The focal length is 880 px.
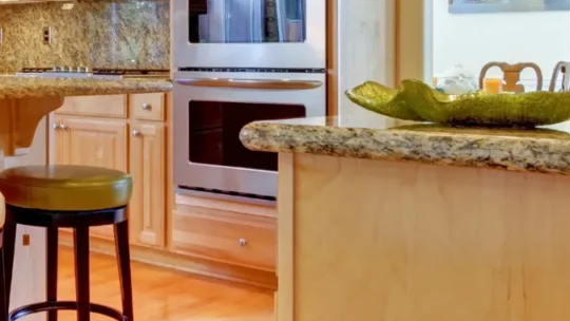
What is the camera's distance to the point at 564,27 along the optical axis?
23.5 ft

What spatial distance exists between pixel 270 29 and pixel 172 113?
0.67m

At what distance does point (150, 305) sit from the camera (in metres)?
3.65

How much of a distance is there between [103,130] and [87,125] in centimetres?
13

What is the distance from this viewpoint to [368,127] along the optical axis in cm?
99

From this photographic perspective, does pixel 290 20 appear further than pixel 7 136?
Yes

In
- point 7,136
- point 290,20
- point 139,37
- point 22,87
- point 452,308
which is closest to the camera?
point 452,308

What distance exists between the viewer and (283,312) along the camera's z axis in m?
1.05

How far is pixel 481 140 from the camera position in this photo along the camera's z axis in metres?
0.89

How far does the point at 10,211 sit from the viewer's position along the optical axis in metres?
2.52

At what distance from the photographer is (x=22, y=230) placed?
2.94 meters

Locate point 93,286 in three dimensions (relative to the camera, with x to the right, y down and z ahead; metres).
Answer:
(-0.87, 0.58, 3.91)

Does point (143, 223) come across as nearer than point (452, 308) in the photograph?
No

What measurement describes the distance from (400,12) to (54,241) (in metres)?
2.06

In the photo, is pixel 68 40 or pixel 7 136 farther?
pixel 68 40

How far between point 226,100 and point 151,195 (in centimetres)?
67

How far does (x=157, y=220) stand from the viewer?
4.32 meters

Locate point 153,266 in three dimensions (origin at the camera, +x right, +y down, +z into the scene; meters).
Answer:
(-0.67, 0.54, 4.43)

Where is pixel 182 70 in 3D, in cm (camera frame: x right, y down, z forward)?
(-49, -43, 418)

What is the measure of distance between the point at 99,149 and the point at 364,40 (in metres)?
1.51

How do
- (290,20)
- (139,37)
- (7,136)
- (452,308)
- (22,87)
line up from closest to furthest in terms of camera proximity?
(452,308) < (22,87) < (7,136) < (290,20) < (139,37)

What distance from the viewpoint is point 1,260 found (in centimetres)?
224

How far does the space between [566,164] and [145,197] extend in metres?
3.65
